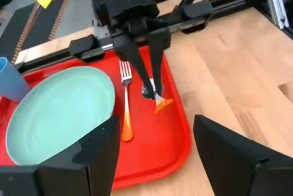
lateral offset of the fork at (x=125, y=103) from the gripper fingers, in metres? Left by 0.043 m.
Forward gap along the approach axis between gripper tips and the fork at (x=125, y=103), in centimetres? Approximately 28.1 cm.
